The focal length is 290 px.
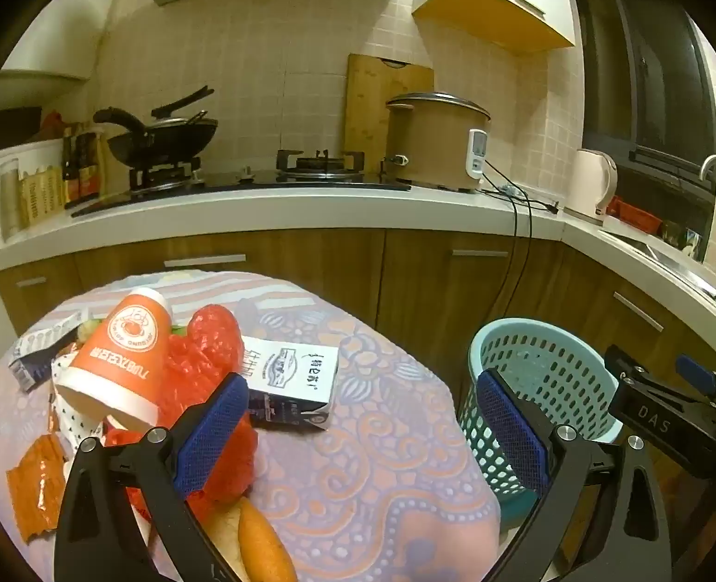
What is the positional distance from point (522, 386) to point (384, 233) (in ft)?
1.298

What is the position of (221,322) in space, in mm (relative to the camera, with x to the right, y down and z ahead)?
(-86, 20, 165)

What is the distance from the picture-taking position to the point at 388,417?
20.8 centimetres

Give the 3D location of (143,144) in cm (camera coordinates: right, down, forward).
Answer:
(-46.0, -31.4, 41.7)

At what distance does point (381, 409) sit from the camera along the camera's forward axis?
8.50 inches

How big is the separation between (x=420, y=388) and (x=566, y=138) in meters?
1.255

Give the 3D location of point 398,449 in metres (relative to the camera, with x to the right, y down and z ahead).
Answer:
(0.029, 0.114, 0.183)

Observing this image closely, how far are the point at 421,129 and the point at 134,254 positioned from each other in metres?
0.633

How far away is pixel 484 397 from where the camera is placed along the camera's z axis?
3.71 inches

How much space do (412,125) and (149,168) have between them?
2.076 ft

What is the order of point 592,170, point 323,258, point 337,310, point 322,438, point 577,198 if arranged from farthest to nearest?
1. point 577,198
2. point 592,170
3. point 323,258
4. point 337,310
5. point 322,438

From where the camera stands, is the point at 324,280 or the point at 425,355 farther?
the point at 425,355

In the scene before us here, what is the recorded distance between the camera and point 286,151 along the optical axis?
2.095ft

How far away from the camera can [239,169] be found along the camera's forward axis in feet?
2.793

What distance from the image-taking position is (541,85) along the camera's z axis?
2.472 ft

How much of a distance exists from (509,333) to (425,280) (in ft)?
0.612

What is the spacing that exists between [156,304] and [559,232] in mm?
741

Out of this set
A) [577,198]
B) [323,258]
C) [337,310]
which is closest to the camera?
[337,310]

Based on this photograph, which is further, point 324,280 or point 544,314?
point 544,314

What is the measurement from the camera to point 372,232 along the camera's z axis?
18.07 inches

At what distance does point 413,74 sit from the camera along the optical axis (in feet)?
2.602

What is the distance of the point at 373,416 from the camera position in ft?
0.684

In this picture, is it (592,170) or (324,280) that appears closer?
(324,280)
